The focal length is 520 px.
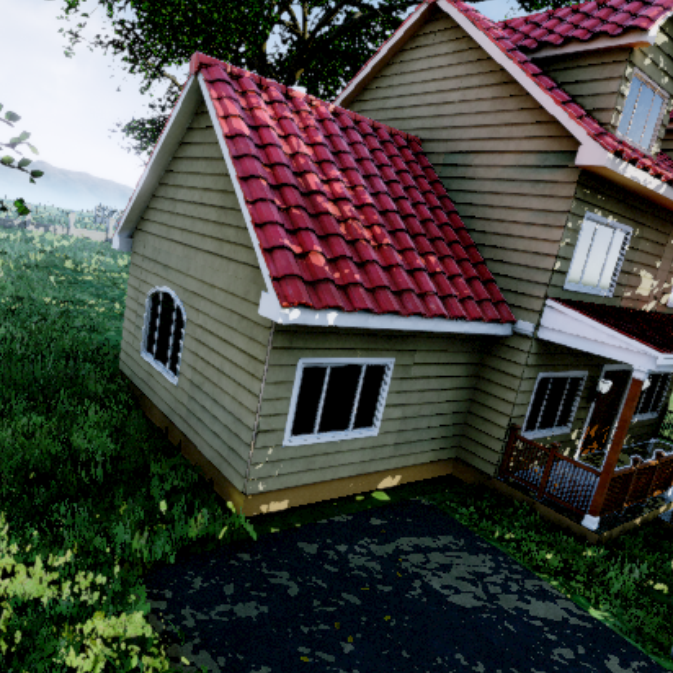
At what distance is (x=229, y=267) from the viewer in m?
8.09

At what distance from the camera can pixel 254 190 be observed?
23.8ft

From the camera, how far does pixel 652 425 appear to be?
1492cm

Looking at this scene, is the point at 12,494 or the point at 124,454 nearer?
the point at 12,494

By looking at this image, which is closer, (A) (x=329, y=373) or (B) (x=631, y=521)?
(A) (x=329, y=373)

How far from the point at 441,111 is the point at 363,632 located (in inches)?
393

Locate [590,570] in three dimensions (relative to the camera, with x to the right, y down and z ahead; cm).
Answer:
(392, 365, 831)

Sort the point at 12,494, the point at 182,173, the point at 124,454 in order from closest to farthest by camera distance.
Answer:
the point at 12,494, the point at 124,454, the point at 182,173

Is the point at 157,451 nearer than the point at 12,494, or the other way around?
the point at 12,494

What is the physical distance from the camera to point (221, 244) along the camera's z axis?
8.32 meters

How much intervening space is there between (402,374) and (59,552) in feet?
18.7

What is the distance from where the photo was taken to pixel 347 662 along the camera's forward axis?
213 inches

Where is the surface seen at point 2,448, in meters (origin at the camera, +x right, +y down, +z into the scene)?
(-5.32, 1.78, 7.95)

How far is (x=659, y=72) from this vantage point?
32.2ft

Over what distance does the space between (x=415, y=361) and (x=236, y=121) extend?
485 cm

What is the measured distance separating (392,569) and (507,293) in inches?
217

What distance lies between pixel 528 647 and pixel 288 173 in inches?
278

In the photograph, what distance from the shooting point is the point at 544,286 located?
31.3 ft

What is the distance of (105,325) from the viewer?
16.7 metres

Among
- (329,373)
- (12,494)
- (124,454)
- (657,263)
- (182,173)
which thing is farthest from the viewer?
(657,263)

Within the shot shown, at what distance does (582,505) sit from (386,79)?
10.1 metres

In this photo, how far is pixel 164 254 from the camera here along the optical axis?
10035mm

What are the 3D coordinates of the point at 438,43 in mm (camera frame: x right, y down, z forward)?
(2144, -6271, 11494)
